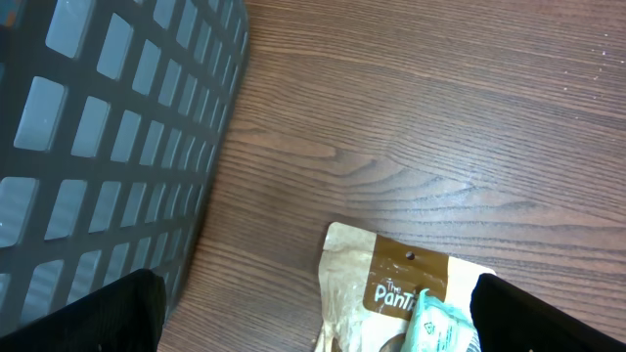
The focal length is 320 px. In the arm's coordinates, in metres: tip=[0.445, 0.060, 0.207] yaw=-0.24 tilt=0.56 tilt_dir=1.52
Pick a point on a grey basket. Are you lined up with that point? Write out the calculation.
Grey basket: pixel (122, 68)
Going straight down, the gripper lands at: (337, 233)
Gap right in the picture ≈ -0.090 m
Gap up in the picture ≈ 0.086 m
Picture right, in the arm's axes = (cos(yaw), sin(yaw)) = (cos(-0.24), sin(-0.24)) = (0.971, -0.238)
Picture up, in the arm's axes = (-sin(yaw), cos(yaw)) = (0.238, 0.971)
Move = gap right · picture right + gap up · picture up = -0.090 · (0.971, -0.238) + 0.086 · (0.238, 0.971) = (-0.067, 0.105) m
Goal = tip + move = (0.445, 0.060) + (-0.067, 0.105) = (0.378, 0.165) m
Length of the move = √((-0.067)² + 0.105²) = 0.125 m
Lined up (within 0.02 m)? 0.125 ≥ 0.02, so no
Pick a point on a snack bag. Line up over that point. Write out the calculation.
Snack bag: pixel (377, 270)
Going straight down, the gripper lands at: (337, 233)
Gap right in the picture ≈ 0.035 m
Gap up in the picture ≈ -0.030 m
Picture right, in the arm's axes = (cos(yaw), sin(yaw)) = (cos(-0.24), sin(-0.24)) = (0.971, -0.238)
Picture up, in the arm's axes = (-sin(yaw), cos(yaw)) = (0.238, 0.971)
Move = gap right · picture right + gap up · picture up = 0.035 · (0.971, -0.238) + (-0.030) · (0.238, 0.971) = (0.027, -0.037) m
Goal = tip + move = (0.445, 0.060) + (0.027, -0.037) = (0.472, 0.023) m
Length of the move = √(0.027² + (-0.037)²) = 0.046 m
Already lined up (within 0.02 m)? 0.046 ≥ 0.02, so no
